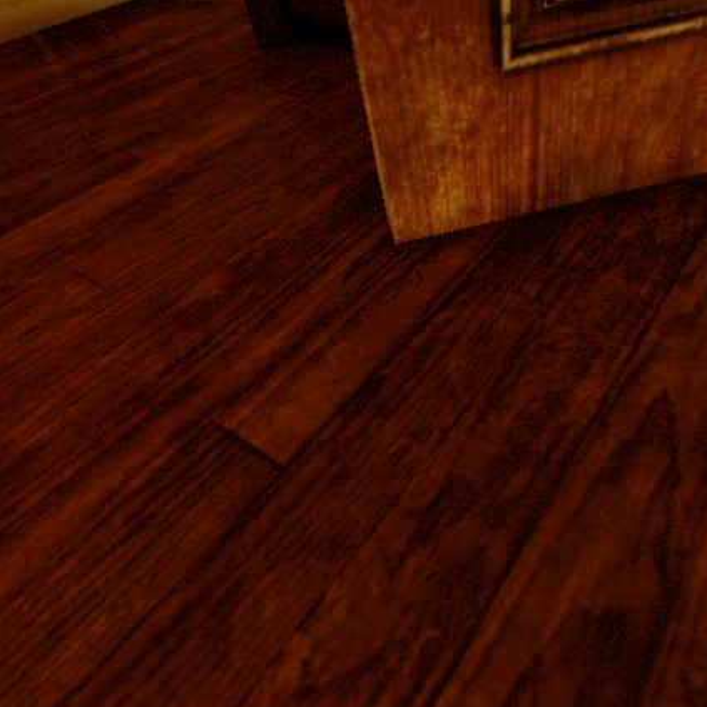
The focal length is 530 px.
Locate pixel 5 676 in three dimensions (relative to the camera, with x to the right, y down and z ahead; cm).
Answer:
(-32, 30, 56)

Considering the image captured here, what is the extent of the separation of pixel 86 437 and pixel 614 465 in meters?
0.66

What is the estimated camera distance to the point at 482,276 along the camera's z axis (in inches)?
31.8

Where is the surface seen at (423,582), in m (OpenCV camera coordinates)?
(0.07, 0.22, 0.51)

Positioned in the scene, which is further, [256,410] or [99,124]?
[99,124]

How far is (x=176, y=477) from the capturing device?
674 mm

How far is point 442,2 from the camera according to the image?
2.21 feet

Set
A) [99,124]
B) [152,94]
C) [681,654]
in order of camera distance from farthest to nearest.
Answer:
[152,94]
[99,124]
[681,654]

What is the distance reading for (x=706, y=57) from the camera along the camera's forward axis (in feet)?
2.43

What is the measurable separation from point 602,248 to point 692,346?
0.77 feet

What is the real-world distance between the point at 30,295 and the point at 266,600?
78 cm

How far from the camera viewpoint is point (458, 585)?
1.64 ft

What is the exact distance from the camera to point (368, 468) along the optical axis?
0.62 meters

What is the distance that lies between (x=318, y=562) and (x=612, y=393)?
383mm

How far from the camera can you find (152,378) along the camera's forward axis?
2.66 ft

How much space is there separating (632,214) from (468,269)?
0.98 feet

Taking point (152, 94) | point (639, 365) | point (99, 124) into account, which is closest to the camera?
point (639, 365)

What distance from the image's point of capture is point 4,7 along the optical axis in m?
2.67

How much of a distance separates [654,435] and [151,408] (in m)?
0.64

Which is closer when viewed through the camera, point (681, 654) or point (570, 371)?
point (681, 654)

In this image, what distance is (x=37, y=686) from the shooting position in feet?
1.77

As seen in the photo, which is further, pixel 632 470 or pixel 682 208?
pixel 682 208

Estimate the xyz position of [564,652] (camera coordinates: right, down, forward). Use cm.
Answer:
(18, 26, 44)
